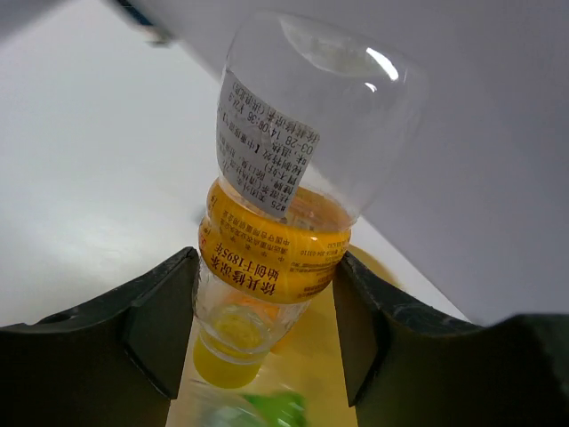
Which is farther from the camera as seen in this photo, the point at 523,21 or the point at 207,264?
the point at 523,21

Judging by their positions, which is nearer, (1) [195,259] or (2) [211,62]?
(1) [195,259]

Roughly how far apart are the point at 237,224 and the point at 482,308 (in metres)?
0.853

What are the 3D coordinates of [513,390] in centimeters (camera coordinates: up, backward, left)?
(-2.0, -4.0, -2.7)

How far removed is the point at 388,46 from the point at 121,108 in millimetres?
350

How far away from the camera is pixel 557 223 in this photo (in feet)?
1.723

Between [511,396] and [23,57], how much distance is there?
539mm

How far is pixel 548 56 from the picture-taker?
0.362 m

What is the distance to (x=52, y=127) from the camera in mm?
412

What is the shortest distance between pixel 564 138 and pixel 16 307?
65.0 cm

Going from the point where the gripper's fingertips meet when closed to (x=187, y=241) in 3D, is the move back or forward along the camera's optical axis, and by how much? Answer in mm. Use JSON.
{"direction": "forward", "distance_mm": 329}

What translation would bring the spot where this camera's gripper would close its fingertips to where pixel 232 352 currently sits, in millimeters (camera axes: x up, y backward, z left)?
(-42, -1, 14)

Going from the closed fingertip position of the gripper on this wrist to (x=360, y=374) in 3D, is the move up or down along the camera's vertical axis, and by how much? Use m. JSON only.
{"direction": "down", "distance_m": 0.027}

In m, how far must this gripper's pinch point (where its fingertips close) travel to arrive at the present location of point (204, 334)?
0.043

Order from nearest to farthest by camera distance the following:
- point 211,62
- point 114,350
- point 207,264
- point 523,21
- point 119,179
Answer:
point 114,350 → point 207,264 → point 523,21 → point 119,179 → point 211,62

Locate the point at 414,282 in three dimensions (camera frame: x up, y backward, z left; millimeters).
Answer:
(-143, -757, -298)

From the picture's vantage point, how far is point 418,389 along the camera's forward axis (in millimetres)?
61

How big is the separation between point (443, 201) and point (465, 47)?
0.859ft

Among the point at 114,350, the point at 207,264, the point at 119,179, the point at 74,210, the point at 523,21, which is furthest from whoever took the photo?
the point at 119,179

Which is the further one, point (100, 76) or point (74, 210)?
point (100, 76)

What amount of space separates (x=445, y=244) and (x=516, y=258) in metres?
0.117

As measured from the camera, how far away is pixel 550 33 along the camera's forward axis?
0.346 m

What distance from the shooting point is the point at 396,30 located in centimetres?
39.8

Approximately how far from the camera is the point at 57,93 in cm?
42.3

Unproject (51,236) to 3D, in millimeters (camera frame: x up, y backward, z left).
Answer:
(-22, -387, 253)

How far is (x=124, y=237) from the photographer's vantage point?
432 millimetres

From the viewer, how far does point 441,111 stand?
455 mm
